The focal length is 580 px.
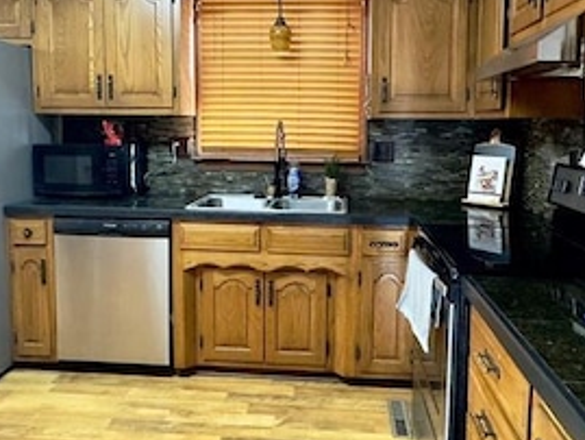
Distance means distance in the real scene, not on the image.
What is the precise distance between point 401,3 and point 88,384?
8.48ft

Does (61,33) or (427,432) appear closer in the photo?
(427,432)

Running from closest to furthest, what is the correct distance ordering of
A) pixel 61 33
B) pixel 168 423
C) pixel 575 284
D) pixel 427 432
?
pixel 575 284
pixel 427 432
pixel 168 423
pixel 61 33

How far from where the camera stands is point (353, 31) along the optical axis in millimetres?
3216

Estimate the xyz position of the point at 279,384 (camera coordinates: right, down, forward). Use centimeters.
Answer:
(-7, 83, 307)

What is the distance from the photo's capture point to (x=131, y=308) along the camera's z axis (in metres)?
3.07

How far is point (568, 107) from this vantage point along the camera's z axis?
2.27m

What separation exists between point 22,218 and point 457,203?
2336mm

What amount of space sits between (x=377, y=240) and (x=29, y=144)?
2.00 meters

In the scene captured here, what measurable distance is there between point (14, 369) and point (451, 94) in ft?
9.11

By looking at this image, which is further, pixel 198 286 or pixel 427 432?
pixel 198 286

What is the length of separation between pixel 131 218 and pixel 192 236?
0.33 meters

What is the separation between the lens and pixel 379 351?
3.01 m

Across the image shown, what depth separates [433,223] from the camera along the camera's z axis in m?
2.54

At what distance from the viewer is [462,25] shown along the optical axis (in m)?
3.00

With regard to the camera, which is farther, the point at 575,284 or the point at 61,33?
the point at 61,33

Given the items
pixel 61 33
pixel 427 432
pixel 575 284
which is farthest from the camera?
pixel 61 33

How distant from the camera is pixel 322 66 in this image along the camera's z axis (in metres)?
3.27

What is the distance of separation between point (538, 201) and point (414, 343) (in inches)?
36.9

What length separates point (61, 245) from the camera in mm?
3069

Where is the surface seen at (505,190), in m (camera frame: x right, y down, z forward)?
(1.07, -0.16, 2.87)

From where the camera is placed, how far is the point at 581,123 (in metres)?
2.34

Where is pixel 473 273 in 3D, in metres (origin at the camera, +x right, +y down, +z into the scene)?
(0.53, 0.15, 1.70)
